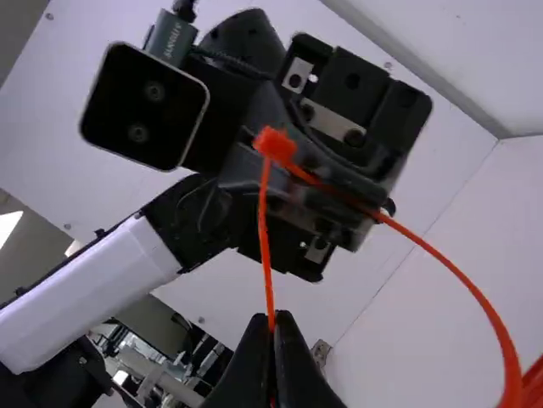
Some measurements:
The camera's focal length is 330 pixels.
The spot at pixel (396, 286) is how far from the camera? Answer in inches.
Close to 28.6in.
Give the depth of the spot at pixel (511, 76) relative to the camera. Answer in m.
0.580m from the camera.
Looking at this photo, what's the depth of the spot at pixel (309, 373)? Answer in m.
Maybe 0.061m.
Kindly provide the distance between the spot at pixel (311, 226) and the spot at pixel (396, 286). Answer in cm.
Close to 66.1cm.
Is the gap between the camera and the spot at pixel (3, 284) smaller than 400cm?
yes
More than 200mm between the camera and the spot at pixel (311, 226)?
no
